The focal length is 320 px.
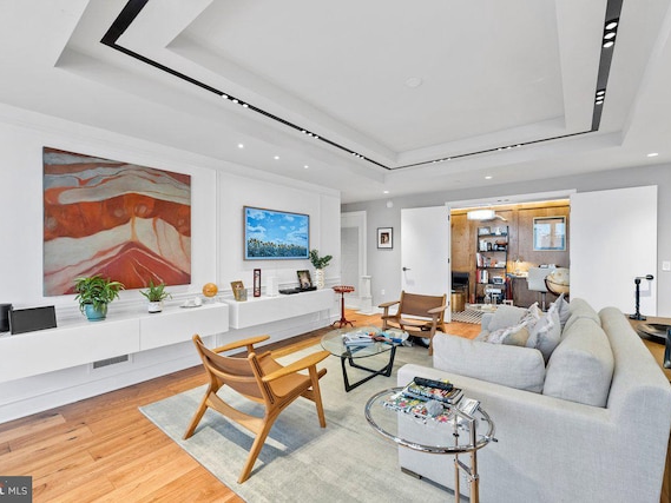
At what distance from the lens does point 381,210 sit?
6732mm

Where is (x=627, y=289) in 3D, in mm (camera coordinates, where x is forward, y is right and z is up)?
(4278, 3806, -491)

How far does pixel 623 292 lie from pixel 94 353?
6030mm

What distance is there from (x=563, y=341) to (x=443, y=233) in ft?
13.5

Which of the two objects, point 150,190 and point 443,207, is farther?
point 443,207

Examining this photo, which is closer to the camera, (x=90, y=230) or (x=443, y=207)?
(x=90, y=230)

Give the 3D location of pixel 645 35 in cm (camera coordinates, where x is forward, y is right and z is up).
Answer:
(192, 181, 126)

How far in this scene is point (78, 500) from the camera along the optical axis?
1704mm

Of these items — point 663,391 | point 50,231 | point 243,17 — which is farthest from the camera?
point 50,231

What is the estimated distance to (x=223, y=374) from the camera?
6.86 ft

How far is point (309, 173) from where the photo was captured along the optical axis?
15.1 feet

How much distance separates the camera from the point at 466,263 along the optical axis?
800 centimetres

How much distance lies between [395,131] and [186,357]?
3538mm

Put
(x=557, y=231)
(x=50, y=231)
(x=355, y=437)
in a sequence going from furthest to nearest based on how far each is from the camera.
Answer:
1. (x=557, y=231)
2. (x=50, y=231)
3. (x=355, y=437)

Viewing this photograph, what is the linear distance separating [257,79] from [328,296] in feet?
10.9

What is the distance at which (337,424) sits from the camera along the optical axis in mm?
2433

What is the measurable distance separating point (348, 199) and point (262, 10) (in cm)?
504

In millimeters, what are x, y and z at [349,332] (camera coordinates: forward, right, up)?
(3497, 152, -884)

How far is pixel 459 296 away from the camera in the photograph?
23.1 ft

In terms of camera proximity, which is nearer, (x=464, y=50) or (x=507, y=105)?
(x=464, y=50)

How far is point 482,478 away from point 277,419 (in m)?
1.50

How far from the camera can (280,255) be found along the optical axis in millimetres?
4790

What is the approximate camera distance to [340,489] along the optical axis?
5.82ft
